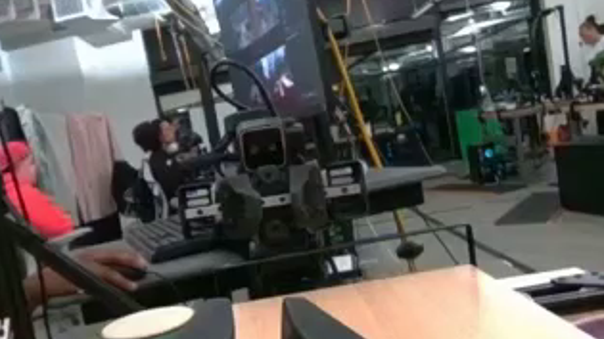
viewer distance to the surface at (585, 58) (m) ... 5.52
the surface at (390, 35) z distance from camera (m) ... 5.81
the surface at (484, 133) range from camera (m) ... 5.86
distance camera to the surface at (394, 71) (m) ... 5.83
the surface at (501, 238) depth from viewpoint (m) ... 4.66
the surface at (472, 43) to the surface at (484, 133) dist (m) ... 0.79
